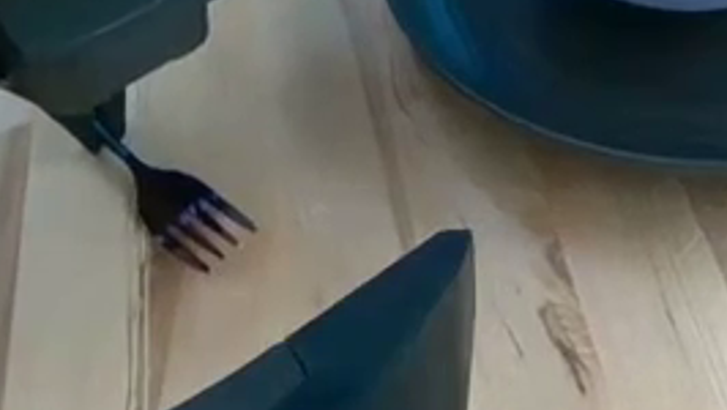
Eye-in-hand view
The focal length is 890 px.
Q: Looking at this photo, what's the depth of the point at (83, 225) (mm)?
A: 344mm
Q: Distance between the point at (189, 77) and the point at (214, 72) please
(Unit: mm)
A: 10mm
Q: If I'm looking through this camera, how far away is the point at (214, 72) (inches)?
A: 14.5in
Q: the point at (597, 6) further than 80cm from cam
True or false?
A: false
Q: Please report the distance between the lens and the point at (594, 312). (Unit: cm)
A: 27.2cm
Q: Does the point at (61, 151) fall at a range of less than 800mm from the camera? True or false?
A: true
